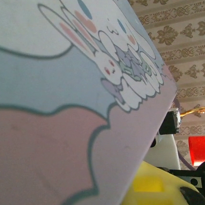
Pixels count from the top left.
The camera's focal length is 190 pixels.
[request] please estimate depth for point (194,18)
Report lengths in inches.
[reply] 24.2 in.
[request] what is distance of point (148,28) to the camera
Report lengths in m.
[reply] 0.665 m.
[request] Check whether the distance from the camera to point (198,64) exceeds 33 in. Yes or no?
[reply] No.
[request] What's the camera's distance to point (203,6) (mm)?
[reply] 602 mm.
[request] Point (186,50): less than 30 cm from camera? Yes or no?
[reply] No.
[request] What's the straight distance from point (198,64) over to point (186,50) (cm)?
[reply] 6.6 cm.
